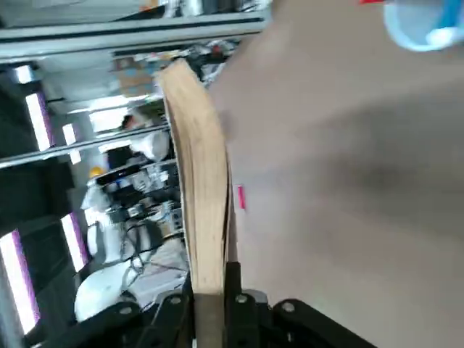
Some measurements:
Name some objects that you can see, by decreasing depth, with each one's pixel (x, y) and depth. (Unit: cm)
1. red object: [240, 188]; 106.2 cm
2. light blue bowl: [415, 25]; 26.0 cm

